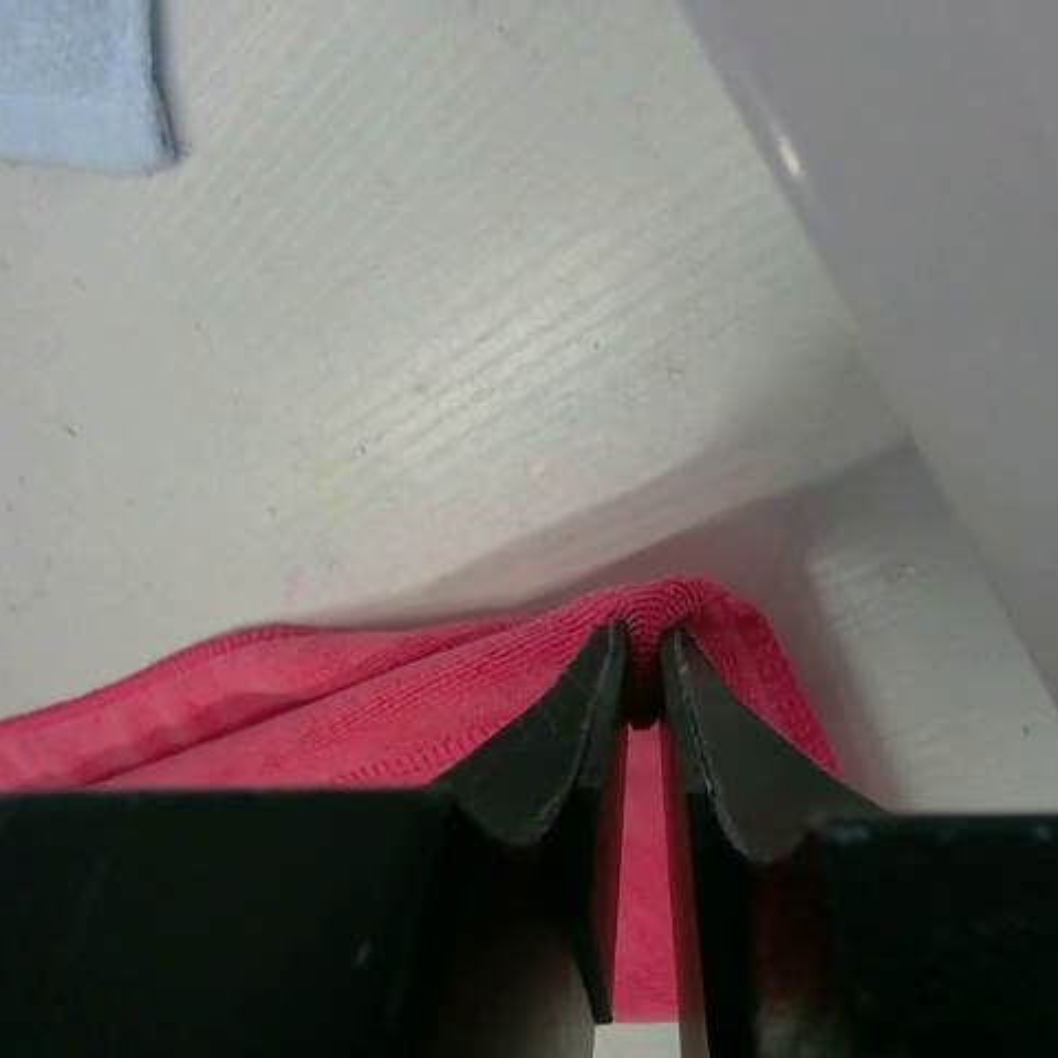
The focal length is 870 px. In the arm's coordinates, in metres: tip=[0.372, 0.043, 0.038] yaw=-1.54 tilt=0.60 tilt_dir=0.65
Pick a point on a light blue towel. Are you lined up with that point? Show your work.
Light blue towel: pixel (31, 78)
Going straight down, the gripper lands at: (654, 631)
Offset right in the picture ≈ -0.136 m
Offset up in the picture ≈ 0.093 m
Picture right, in the arm's axes = (cos(yaw), sin(yaw)) = (cos(-1.54), sin(-1.54)) = (0.031, -1.000)
Picture up, in the arm's axes = (-sin(yaw), cos(yaw)) = (1.000, 0.031)
Move = offset right × picture right + offset up × picture up = -0.136 × (0.031, -1.000) + 0.093 × (1.000, 0.031) = (0.089, 0.139) m
New position = tip + move = (0.372, 0.043) + (0.089, 0.139) = (0.461, 0.182) m
Length of the move = √(0.089² + 0.139²) = 0.165 m
Lined up (within 0.02 m)? 0.165 ≥ 0.02, so no
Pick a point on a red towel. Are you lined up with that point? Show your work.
Red towel: pixel (267, 706)
Going straight down, the gripper lands at: (654, 631)
Offset right in the picture ≈ -0.123 m
Offset up in the picture ≈ -0.059 m
Picture right, in the arm's axes = (cos(yaw), sin(yaw)) = (cos(-1.54), sin(-1.54)) = (0.031, -1.000)
Picture up, in the arm's axes = (-sin(yaw), cos(yaw)) = (1.000, 0.031)
Move = offset right × picture right + offset up × picture up = -0.123 × (0.031, -1.000) + (-0.059) × (1.000, 0.031) = (-0.063, 0.121) m
New position = tip + move = (0.372, 0.043) + (-0.063, 0.121) = (0.309, 0.164) m
Length of the move = √((-0.063)² + 0.121²) = 0.136 m
Lined up (within 0.02 m)? 0.136 ≥ 0.02, so no
